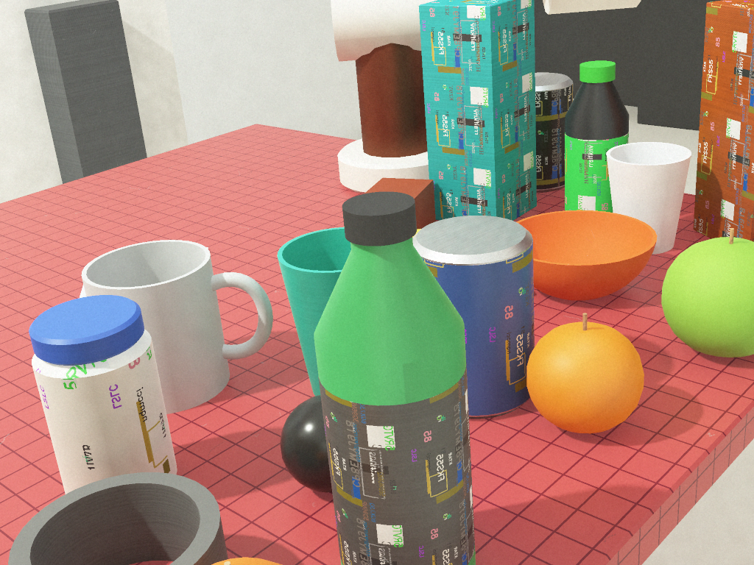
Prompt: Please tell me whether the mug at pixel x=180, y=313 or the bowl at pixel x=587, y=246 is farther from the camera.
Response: the bowl

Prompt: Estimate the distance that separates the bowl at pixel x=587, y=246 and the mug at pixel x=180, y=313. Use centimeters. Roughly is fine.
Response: 35 cm

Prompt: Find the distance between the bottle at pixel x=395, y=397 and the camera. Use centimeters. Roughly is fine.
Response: 38 cm

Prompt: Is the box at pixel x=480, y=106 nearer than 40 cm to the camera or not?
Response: nope

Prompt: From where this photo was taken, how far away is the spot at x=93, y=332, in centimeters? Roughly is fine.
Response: 48 cm

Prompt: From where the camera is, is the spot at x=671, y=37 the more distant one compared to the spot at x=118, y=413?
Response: yep

